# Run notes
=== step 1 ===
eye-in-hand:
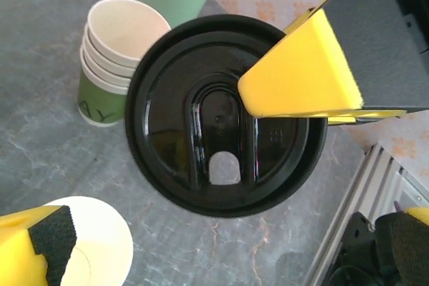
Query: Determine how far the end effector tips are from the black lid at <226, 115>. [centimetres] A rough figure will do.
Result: About 5 cm straight-line.
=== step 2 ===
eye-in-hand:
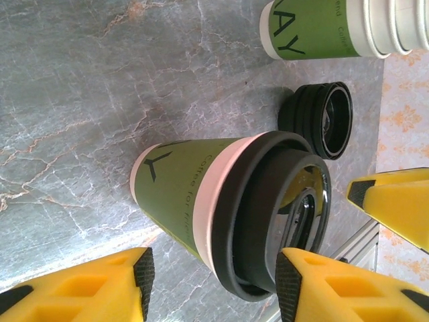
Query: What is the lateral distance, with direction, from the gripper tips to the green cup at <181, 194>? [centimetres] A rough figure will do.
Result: Roughly 2 cm left for the green cup at <181, 194>.
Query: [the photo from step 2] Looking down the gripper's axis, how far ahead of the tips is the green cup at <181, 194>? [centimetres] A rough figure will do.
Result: That'd be 5 cm.
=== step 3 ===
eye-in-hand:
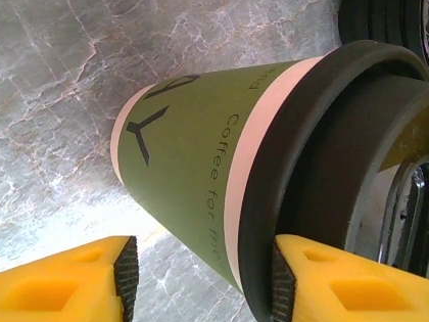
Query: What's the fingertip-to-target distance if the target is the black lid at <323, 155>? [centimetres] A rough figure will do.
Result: roughly 4 cm
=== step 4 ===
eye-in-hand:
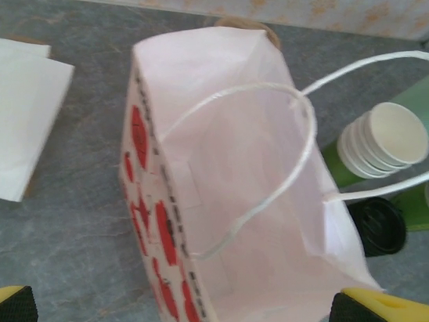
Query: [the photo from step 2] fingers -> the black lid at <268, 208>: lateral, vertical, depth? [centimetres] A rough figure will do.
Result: 2 cm right, 1 cm up and 2 cm forward in the gripper frame.
